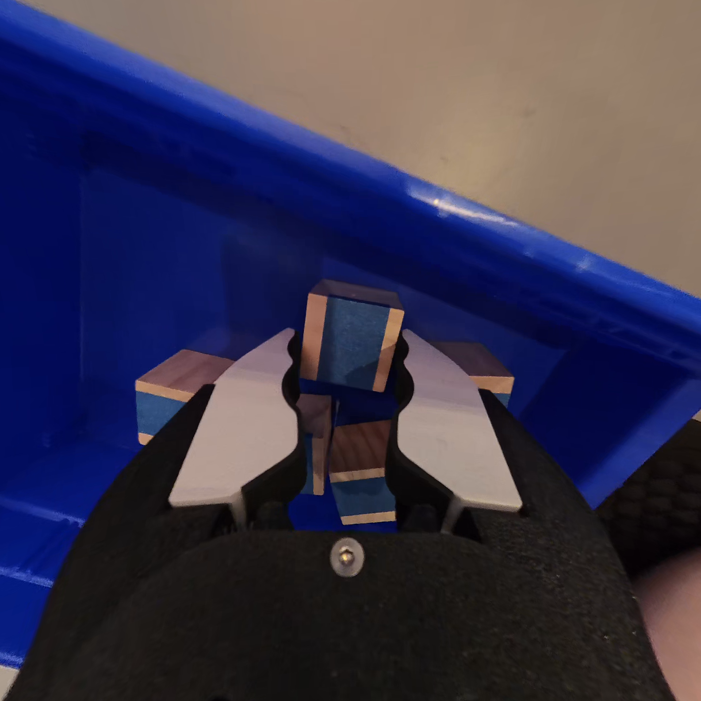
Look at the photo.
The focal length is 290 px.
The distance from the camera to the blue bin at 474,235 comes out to 5.3 centimeters.
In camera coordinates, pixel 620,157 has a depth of 12.6 centimeters.
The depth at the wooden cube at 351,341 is 12.2 centimeters.
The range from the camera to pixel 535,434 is 16.6 centimeters.
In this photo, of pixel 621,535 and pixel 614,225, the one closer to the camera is pixel 614,225.
